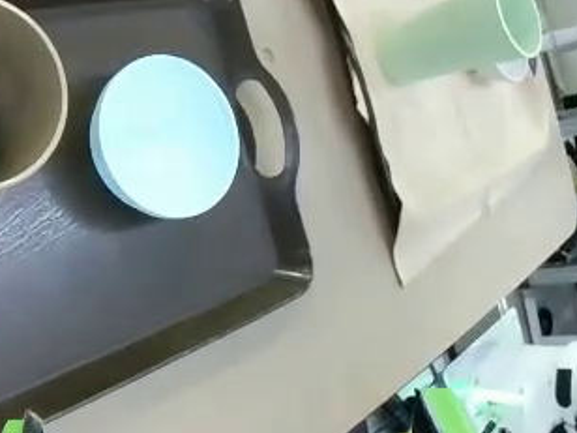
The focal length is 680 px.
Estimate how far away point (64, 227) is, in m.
0.449
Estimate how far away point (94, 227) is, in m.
0.465
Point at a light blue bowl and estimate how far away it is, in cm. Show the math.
Location: (162, 126)
Edges: (164, 55), (164, 218)
Size in the image = 218 - 55 = 163 px
True size ≈ 11.3 cm
Depth = focal length × true size / size in the image = 680 × 11.3 / 163 = 47.1 cm
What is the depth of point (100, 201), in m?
0.470
